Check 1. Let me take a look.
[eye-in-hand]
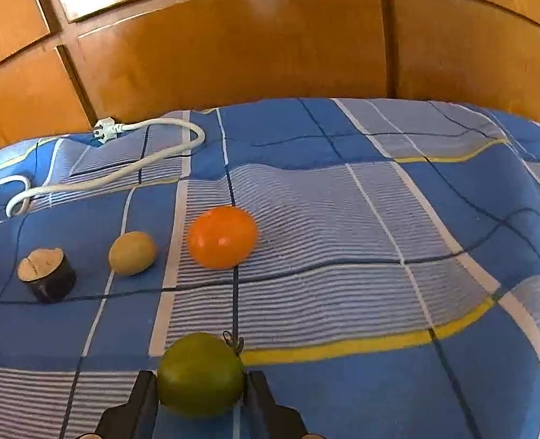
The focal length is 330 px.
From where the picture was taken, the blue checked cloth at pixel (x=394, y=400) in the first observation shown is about 4 inches away.
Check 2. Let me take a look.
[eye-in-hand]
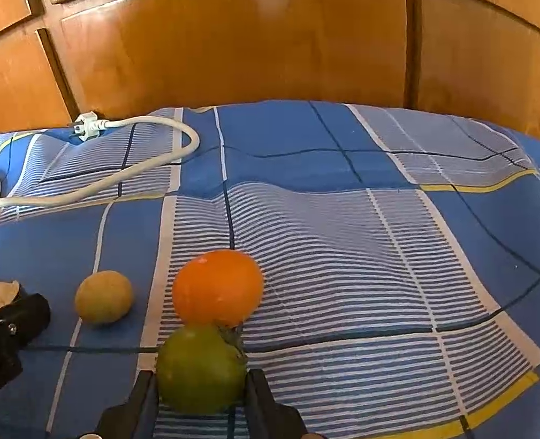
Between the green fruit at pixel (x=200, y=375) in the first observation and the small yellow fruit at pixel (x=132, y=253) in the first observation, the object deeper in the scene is the small yellow fruit.
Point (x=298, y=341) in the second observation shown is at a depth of 5 inches.
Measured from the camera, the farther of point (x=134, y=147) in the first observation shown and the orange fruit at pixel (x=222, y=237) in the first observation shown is point (x=134, y=147) in the first observation shown.
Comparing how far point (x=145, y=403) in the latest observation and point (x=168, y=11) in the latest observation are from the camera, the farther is point (x=168, y=11) in the latest observation.
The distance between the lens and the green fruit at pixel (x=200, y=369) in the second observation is 4 inches.
